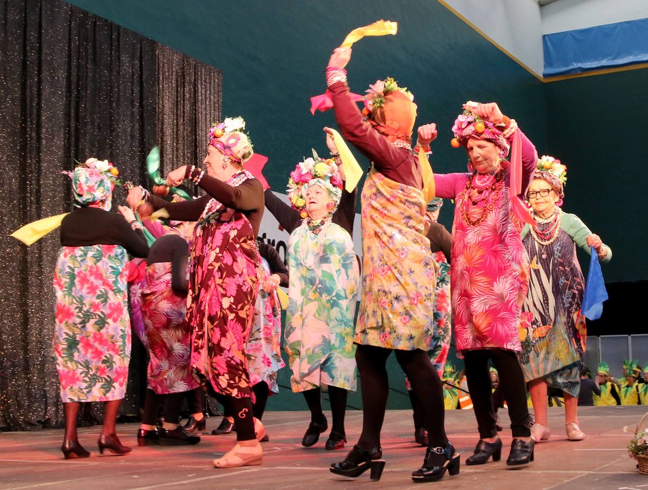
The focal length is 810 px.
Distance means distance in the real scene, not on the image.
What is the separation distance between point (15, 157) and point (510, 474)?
429cm

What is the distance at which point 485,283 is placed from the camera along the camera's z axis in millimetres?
3191

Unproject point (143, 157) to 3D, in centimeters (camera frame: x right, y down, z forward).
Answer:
(-157, -76, 700)

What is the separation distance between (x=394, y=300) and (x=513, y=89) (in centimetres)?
1176

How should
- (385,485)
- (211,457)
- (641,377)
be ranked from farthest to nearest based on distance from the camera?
(641,377) → (211,457) → (385,485)

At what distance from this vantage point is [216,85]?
7816 mm

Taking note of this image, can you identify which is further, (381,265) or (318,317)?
(318,317)

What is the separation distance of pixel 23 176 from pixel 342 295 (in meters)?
2.88

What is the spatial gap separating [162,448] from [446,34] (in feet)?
30.0

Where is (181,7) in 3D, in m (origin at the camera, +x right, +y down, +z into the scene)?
(-1.33, -2.22, 7.53)

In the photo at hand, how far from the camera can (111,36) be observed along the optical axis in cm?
667

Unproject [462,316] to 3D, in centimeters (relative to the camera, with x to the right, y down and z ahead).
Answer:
(55, 29, 323)

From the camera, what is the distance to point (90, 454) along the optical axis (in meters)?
3.90

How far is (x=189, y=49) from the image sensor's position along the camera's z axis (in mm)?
7629

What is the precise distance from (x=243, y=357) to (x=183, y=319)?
133 cm

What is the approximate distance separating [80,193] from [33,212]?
2.08 metres

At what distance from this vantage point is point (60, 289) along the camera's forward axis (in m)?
3.88

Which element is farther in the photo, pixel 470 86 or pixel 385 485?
pixel 470 86

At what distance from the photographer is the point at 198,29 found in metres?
7.72

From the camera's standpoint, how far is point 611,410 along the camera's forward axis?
247 inches

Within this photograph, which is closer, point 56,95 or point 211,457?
point 211,457

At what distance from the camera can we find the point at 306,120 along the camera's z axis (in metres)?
9.09

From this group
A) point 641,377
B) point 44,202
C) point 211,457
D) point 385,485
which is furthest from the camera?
point 641,377
